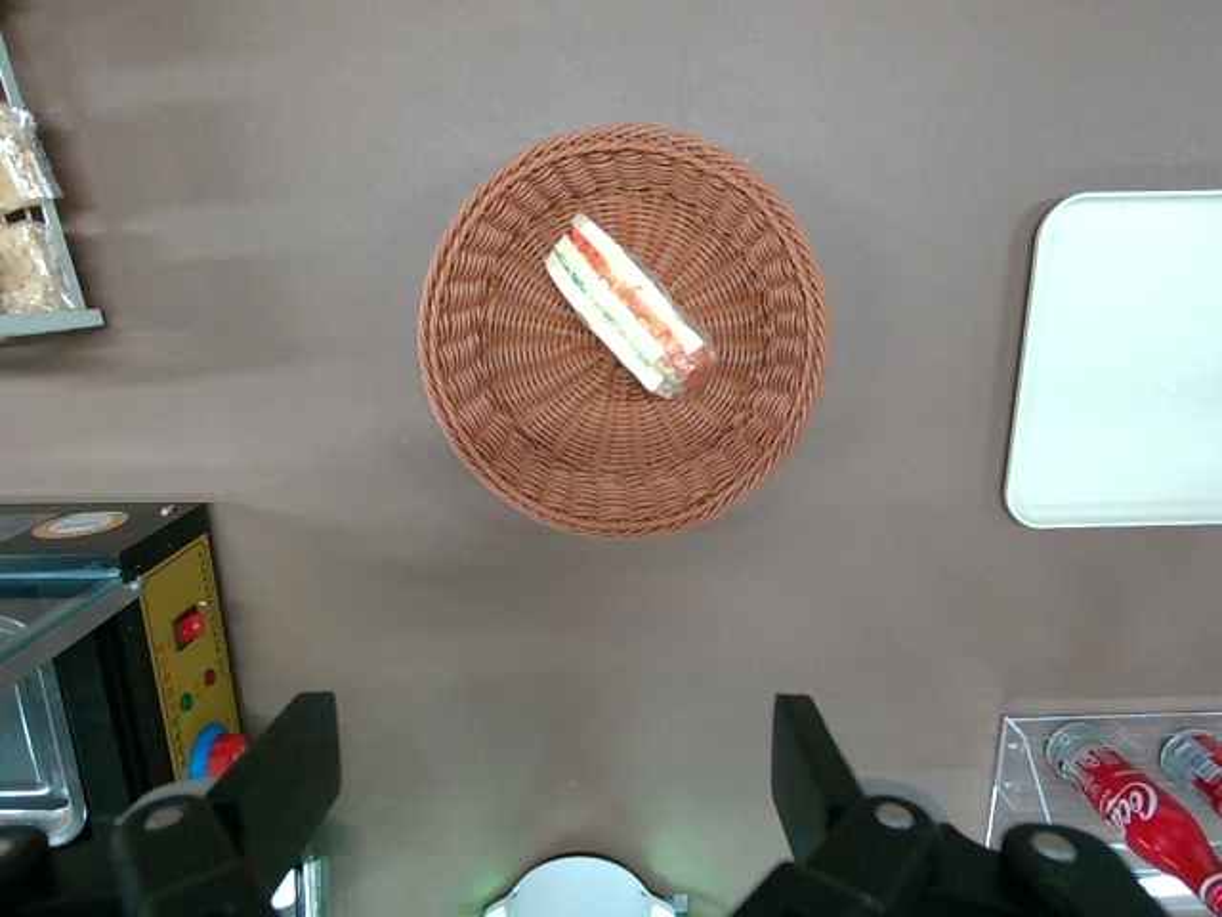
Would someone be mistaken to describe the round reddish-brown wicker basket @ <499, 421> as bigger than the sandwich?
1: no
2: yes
1
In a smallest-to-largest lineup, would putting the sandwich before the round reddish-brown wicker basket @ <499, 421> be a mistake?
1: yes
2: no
2
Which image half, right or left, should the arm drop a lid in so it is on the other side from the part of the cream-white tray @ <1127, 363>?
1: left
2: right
1
